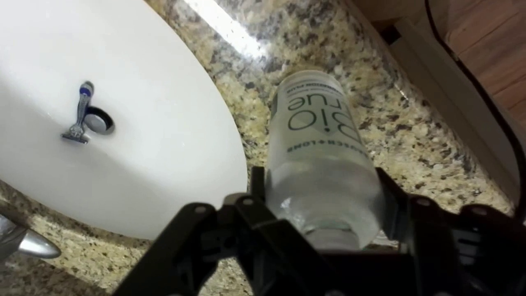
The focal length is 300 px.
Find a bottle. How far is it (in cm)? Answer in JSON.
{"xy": [322, 182], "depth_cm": 12.9}
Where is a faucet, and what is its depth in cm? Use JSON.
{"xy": [21, 239], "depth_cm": 42.4}
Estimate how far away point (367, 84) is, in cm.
23.3
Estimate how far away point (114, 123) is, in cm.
49.1
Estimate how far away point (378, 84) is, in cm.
23.2
